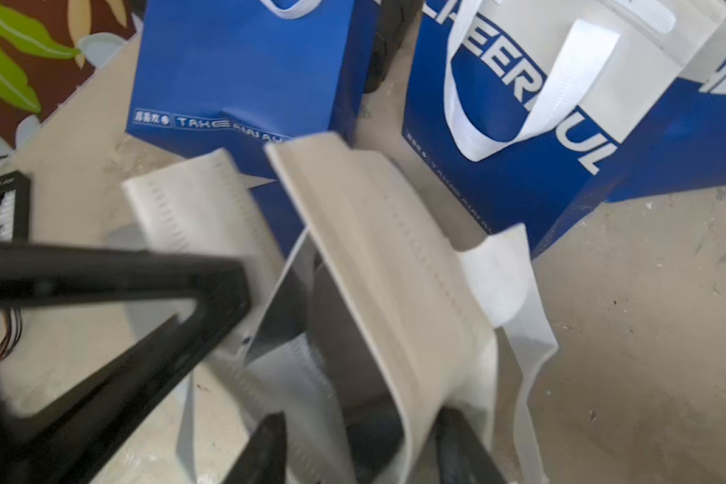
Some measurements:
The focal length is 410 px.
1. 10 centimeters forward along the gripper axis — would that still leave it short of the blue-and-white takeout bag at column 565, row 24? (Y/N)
Y
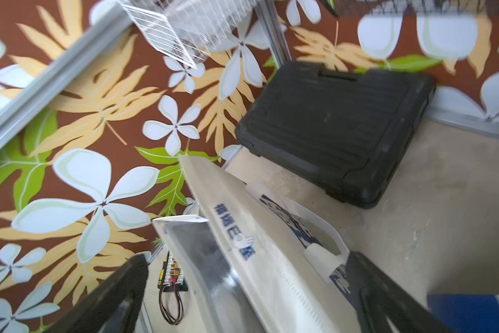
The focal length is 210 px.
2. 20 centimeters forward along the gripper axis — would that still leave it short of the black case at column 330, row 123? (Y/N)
Y
